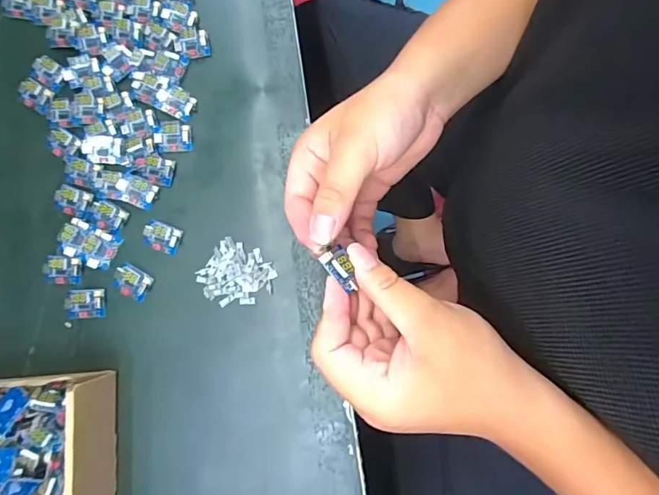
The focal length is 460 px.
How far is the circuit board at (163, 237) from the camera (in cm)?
37.2
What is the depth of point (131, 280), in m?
0.360
